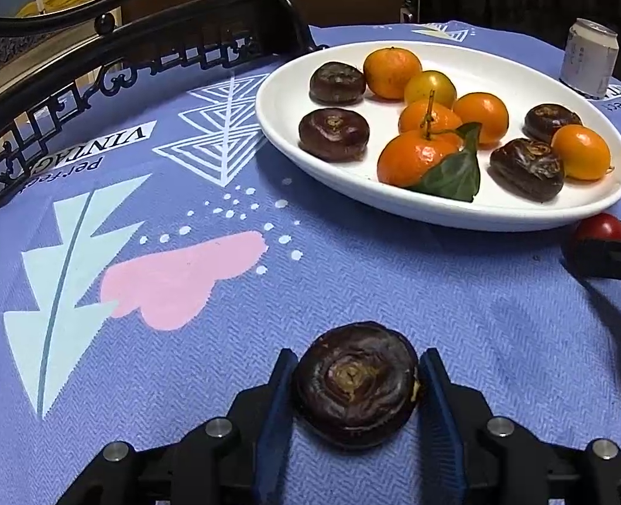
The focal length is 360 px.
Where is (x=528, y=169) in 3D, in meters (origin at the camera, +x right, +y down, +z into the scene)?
(0.112, -0.045, 0.160)

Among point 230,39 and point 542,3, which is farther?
point 542,3

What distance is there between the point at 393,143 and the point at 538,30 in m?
2.076

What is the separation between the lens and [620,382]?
0.333ft

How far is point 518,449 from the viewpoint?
0.199 feet

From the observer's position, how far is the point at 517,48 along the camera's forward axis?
0.400 meters

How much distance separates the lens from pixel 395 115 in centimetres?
24.3

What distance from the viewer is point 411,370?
0.343ft

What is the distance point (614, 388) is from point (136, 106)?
1.440ft

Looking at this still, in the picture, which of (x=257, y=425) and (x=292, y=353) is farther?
(x=292, y=353)

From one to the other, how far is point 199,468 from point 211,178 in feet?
0.590

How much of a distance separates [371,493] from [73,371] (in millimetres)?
136

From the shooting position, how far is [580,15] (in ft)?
3.227

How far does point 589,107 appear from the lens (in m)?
0.204

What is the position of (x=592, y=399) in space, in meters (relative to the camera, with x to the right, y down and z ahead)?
(0.109, 0.058, 0.101)

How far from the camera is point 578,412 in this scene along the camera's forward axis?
99 millimetres

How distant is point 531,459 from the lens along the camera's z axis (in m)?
0.057

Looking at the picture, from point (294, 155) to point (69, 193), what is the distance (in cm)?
19.1

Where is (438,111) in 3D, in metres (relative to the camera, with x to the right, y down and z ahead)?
(0.068, -0.079, 0.179)

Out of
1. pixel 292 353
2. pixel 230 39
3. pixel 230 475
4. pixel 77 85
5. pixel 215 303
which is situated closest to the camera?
pixel 230 475

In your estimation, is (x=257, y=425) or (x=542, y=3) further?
(x=542, y=3)

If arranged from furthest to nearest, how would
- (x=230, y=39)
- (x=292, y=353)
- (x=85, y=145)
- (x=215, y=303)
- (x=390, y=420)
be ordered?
1. (x=230, y=39)
2. (x=85, y=145)
3. (x=215, y=303)
4. (x=292, y=353)
5. (x=390, y=420)

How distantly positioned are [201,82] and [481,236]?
1.067 feet
